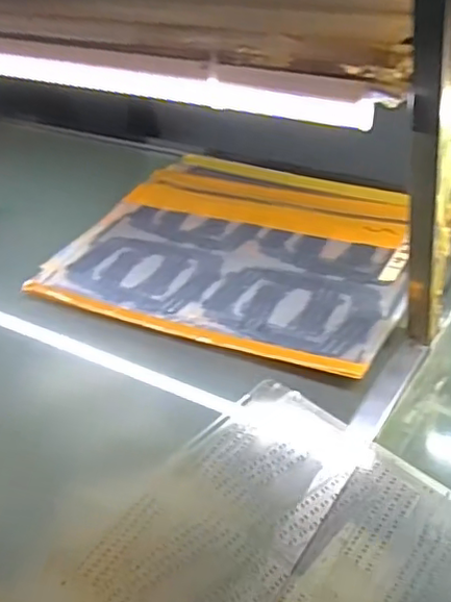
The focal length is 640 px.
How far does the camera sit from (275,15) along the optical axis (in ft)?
7.020

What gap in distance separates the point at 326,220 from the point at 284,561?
545mm

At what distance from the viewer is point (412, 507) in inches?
21.92

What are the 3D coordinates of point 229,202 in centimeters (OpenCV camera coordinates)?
(1.0, -14.8, 102.0)

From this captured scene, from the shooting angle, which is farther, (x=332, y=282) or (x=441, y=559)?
(x=332, y=282)

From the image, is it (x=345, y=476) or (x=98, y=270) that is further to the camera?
(x=98, y=270)

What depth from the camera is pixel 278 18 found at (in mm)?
2144

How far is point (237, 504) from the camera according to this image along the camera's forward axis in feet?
1.951

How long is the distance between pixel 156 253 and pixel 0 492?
399 millimetres

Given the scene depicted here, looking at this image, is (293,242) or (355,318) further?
(293,242)

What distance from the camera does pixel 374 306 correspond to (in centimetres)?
77.7

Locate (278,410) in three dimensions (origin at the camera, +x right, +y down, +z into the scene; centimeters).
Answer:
(5.8, 12.0, 68.5)

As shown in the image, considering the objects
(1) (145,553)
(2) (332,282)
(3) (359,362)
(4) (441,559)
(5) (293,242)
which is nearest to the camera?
(4) (441,559)

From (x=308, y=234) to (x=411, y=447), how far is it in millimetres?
400

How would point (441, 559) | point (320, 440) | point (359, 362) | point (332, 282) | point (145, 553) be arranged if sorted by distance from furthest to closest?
point (332, 282), point (359, 362), point (320, 440), point (145, 553), point (441, 559)

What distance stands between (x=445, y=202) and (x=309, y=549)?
353 mm

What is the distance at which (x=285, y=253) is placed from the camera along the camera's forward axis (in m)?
0.900

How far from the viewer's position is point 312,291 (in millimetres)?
822

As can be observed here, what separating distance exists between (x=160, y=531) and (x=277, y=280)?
0.383 m

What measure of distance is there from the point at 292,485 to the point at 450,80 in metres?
0.386

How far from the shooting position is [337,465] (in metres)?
0.610

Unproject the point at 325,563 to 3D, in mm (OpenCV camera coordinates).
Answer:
(88, 232, 532)

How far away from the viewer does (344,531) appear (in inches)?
21.74
